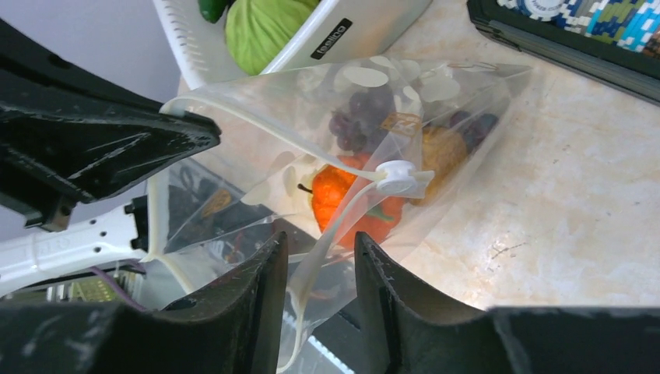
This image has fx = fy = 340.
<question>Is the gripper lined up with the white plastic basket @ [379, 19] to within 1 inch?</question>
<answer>no</answer>
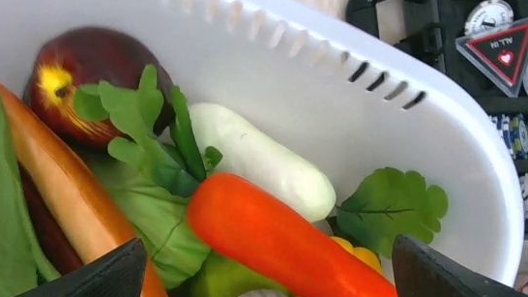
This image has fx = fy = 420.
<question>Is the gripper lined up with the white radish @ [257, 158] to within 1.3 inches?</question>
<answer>no</answer>
